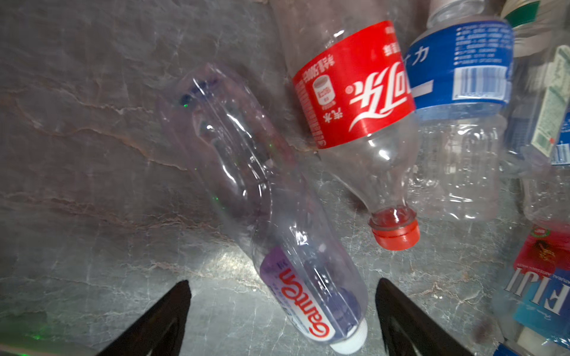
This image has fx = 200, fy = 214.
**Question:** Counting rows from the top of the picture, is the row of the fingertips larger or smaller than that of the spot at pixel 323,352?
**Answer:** Smaller.

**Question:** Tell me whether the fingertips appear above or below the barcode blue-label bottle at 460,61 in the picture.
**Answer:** Below.

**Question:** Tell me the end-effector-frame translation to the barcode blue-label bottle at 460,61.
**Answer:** Right: 11.3 cm, up: 9.2 cm, forward: 7.9 cm.

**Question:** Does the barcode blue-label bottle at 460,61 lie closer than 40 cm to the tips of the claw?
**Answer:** Yes.

